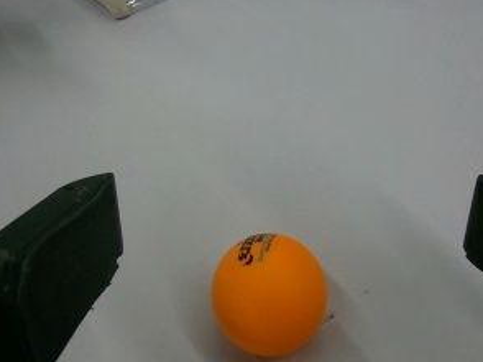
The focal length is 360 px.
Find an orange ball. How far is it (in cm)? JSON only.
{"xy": [268, 282], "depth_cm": 10.8}
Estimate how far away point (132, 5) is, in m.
0.278
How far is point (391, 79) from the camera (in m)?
0.220
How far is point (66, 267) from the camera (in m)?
0.064
